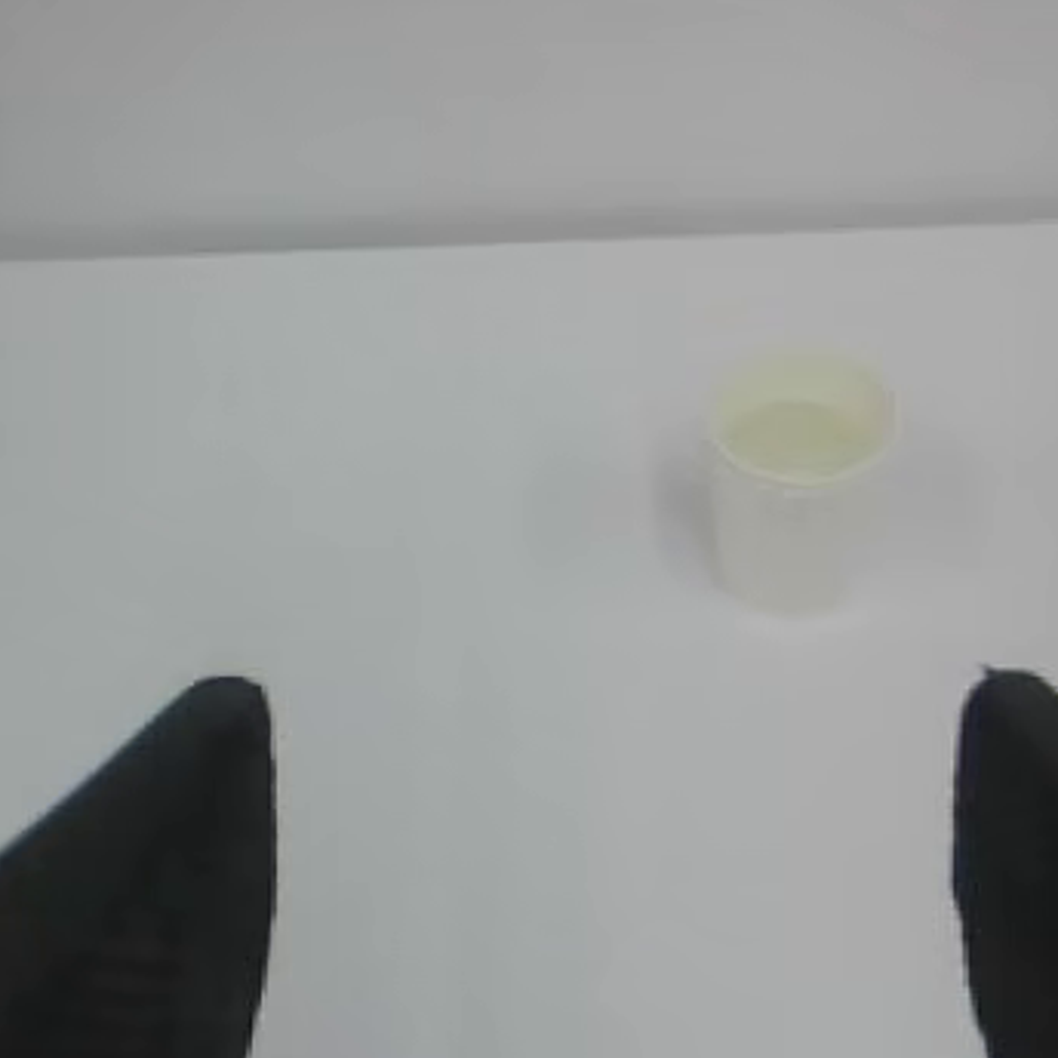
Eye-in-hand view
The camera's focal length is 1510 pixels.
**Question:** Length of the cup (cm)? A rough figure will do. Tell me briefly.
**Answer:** around 9 cm

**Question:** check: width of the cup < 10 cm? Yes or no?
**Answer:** Yes

